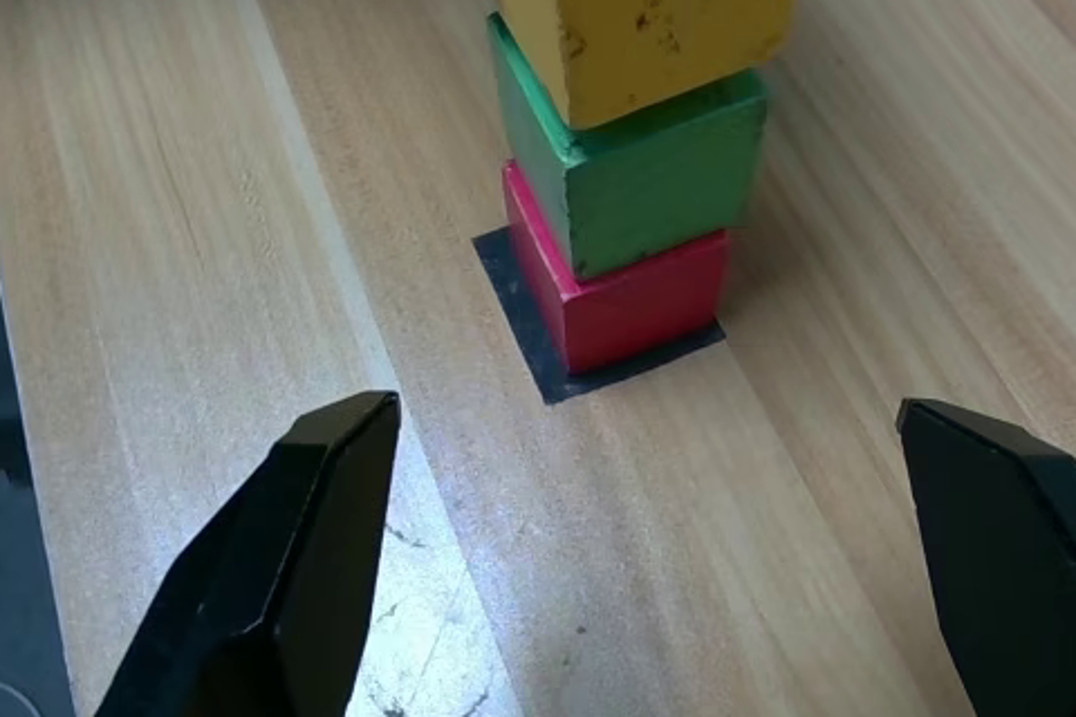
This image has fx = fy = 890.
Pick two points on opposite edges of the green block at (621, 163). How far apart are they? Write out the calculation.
True size ≈ 5.1 cm
Opposite edges: (510, 139), (748, 191)
Size in pixels = sqrt((748 - 510)^2 + (191 - 139)^2) = 244 px
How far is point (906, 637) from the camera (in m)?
0.190
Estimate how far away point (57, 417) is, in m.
0.219
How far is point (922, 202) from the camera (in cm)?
23.8
